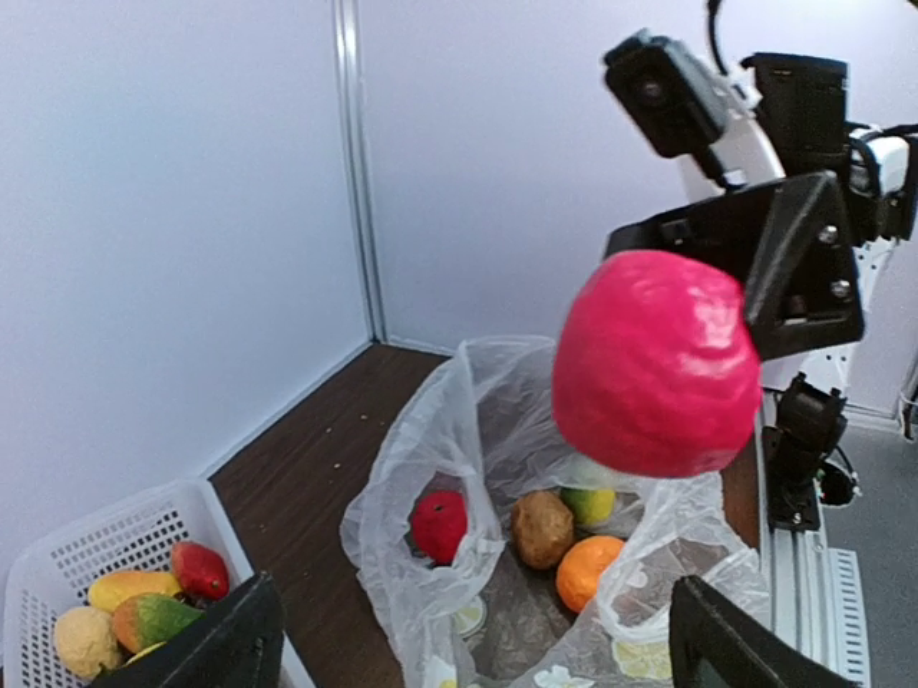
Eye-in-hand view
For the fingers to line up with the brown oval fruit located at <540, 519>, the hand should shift 6.5 cm right.
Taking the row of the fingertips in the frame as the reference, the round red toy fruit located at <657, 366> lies above it.
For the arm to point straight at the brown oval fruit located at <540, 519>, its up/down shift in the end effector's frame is 25.1 cm down.
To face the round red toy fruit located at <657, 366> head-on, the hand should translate 4.7 cm right and 3.6 cm up.
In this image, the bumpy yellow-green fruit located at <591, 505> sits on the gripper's right.
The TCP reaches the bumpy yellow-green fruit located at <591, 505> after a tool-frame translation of 12.2 cm right, 25.1 cm down and 31.4 cm forward.
